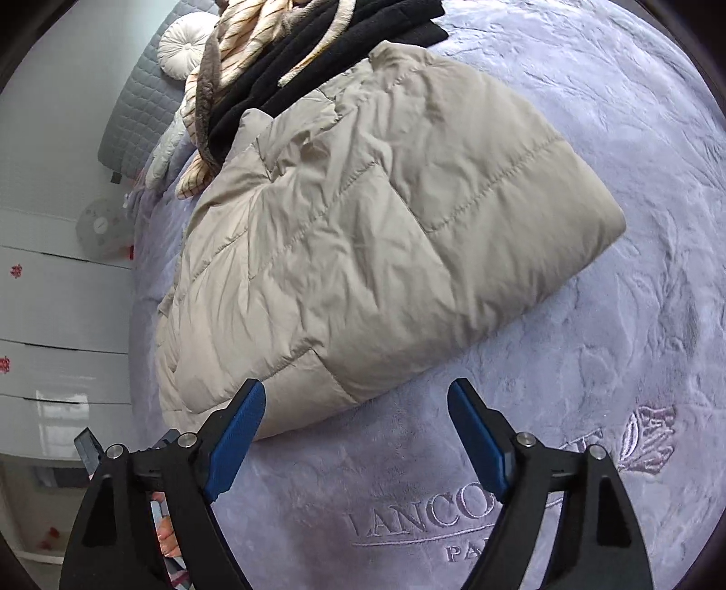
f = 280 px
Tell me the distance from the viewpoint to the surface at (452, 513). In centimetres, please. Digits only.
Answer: 13.8
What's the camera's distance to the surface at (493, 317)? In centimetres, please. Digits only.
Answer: 11.2
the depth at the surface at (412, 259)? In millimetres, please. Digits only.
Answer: 121
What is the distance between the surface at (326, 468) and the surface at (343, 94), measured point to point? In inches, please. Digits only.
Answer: 11.9
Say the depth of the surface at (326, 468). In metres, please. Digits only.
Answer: 0.208
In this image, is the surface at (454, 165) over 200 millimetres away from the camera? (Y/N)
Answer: N
